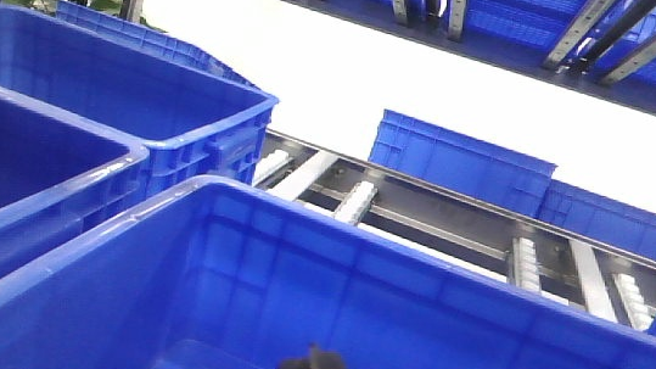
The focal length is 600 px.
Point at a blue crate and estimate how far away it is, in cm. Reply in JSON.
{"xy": [494, 174], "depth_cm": 146.4}
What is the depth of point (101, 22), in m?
1.57
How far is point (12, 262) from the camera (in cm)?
36.5
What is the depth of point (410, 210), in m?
1.14
